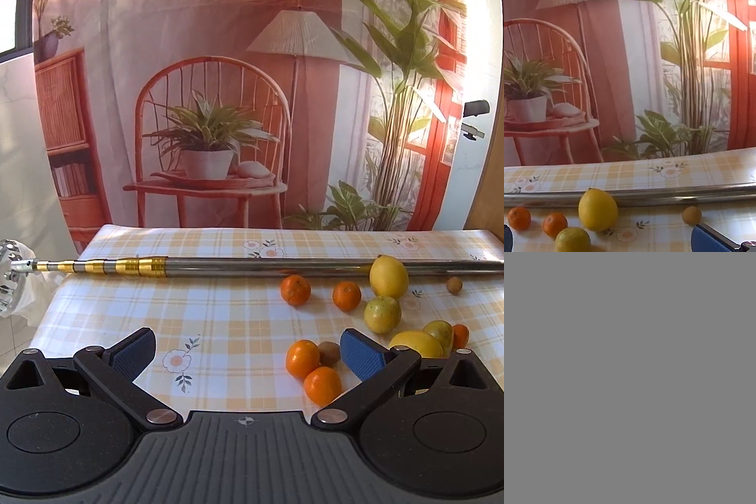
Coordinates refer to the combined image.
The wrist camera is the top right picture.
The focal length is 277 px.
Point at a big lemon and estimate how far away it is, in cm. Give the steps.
Location: (597, 210)
Edge pixels: (591, 231), (605, 191)
Apparent size = √((605 - 591)² + (231 - 191)²) = 42 px
True size ≈ 5.9 cm
Distance = focal length × true size / apparent size = 277 × 5.9 / 42 = 38.9 cm
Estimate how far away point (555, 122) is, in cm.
84.6
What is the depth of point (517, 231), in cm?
41.9
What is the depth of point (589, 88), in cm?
77.0
